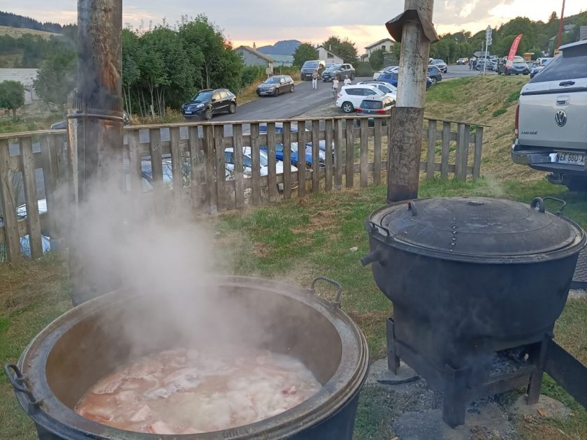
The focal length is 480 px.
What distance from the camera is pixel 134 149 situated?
6.53 metres

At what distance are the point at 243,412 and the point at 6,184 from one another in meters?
4.44

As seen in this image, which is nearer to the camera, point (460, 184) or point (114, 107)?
point (114, 107)

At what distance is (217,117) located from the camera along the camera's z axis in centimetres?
2975

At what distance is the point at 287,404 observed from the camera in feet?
8.13

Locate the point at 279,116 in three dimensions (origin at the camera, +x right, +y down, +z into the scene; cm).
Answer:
(-79, -596, 2772)

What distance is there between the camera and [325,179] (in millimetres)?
9039

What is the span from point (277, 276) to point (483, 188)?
5.45 metres

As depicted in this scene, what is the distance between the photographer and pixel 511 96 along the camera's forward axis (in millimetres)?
20469

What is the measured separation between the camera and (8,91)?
13.7ft

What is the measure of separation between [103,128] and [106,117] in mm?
65

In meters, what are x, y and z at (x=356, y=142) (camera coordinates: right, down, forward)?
(2.32, -2.86, 17.77)

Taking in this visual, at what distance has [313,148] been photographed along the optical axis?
27.7 ft

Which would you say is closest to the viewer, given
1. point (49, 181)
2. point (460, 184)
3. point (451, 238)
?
point (451, 238)

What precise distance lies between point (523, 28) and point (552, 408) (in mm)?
88359

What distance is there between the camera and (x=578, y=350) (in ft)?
11.8

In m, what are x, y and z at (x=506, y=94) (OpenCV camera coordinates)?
(9.54, -5.61, 21.42)

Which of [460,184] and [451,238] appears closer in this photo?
[451,238]

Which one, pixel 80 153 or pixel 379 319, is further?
pixel 379 319

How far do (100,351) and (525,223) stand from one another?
247 centimetres

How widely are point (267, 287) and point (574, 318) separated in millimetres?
2894

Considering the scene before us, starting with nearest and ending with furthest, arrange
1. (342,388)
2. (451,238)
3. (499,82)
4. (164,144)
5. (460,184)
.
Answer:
(342,388) → (451,238) → (164,144) → (460,184) → (499,82)

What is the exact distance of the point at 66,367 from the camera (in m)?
2.36
